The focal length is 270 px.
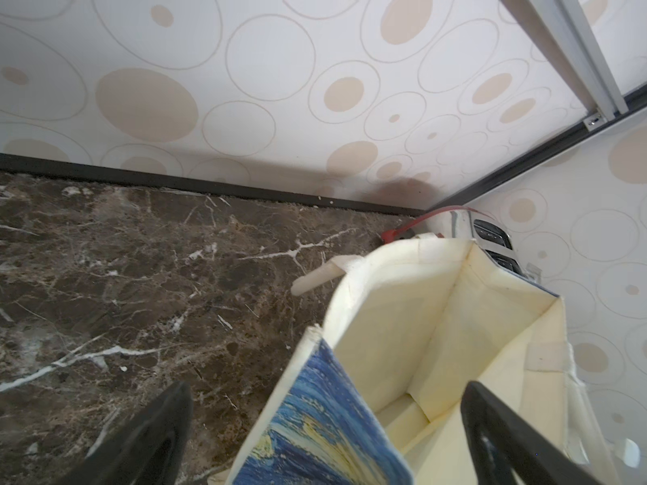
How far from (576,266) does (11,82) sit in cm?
95.9

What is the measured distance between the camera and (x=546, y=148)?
0.63m

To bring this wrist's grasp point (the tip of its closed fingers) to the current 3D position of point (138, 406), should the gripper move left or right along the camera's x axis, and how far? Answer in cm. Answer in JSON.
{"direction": "left", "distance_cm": 20.6}

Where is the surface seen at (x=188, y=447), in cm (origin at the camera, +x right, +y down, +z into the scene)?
(-15.5, 22.0, 31.2)

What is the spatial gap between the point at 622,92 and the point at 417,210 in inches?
18.19

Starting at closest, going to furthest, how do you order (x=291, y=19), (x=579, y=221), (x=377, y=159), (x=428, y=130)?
1. (x=291, y=19)
2. (x=428, y=130)
3. (x=377, y=159)
4. (x=579, y=221)

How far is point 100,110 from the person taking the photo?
0.32 m

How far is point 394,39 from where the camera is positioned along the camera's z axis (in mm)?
322

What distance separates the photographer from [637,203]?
53.2 cm

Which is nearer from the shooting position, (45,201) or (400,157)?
(45,201)

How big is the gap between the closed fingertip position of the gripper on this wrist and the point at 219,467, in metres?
0.33

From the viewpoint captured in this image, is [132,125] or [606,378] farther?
[606,378]

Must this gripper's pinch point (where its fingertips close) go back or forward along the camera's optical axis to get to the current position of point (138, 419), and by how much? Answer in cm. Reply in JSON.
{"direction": "back", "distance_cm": 2.0}

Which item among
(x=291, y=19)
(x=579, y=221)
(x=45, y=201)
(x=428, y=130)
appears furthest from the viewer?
(x=579, y=221)

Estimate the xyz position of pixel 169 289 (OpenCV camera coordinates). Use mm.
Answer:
(-203, 58, 361)

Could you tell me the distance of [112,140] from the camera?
0.36 metres

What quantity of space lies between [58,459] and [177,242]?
0.24 m

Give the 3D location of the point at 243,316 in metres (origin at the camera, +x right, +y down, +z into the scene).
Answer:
(-0.118, 0.102, 0.402)

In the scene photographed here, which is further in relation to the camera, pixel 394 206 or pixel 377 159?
pixel 394 206

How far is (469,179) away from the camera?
2.402ft

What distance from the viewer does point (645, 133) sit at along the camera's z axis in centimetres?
52.7

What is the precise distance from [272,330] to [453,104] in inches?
17.83

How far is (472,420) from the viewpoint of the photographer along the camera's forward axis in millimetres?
89

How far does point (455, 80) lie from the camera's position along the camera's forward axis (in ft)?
1.32

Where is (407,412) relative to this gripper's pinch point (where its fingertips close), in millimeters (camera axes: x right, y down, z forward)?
(136, 208, 345)

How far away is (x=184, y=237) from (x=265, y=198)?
16.8 centimetres

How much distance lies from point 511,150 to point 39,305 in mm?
863
